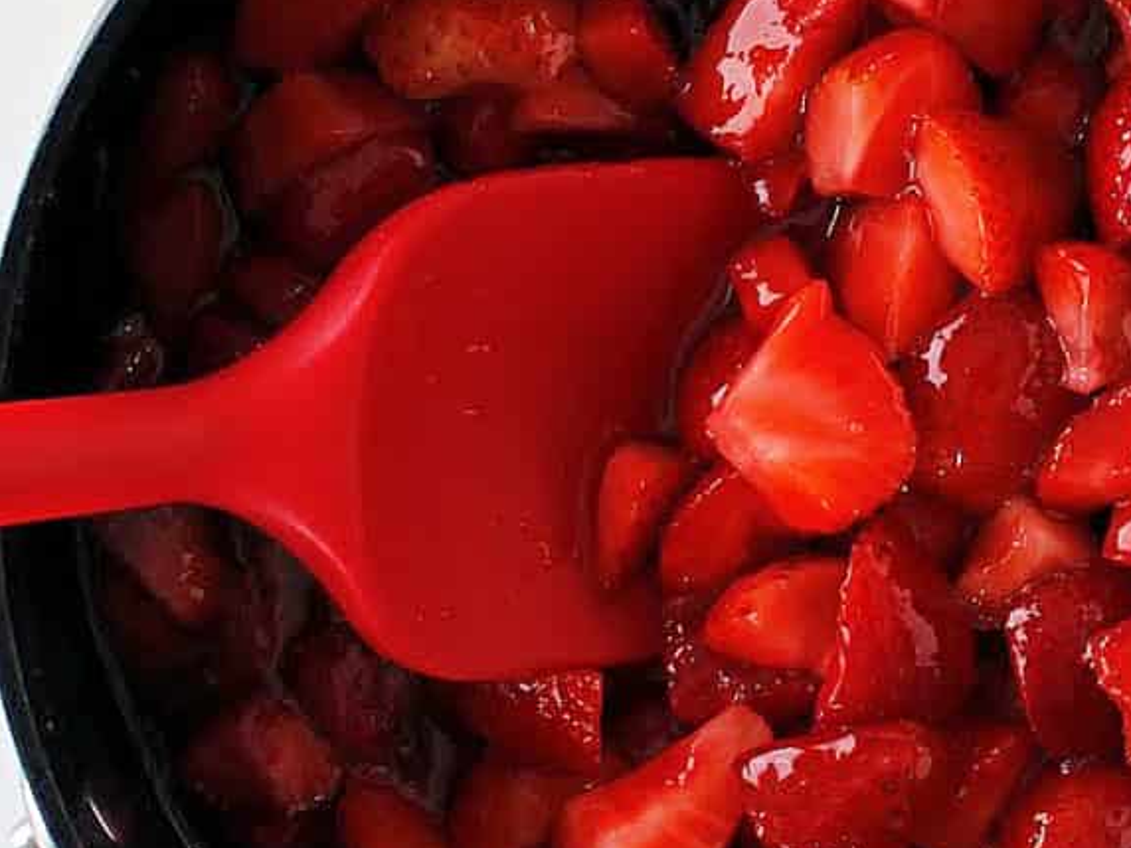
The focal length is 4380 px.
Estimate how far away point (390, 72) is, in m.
0.51
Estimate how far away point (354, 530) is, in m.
0.49
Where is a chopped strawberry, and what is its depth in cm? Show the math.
Location: (815, 422)
Edges: (797, 297), (833, 528)
Span in the image = √((833 − 797)² + (528 − 297)²) = 234 px
True span ≈ 2.7 cm
Distance from the camera = focal length × true span / span in the image = 4380 × 2.7 / 234 = 50.5 cm
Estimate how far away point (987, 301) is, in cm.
50.6
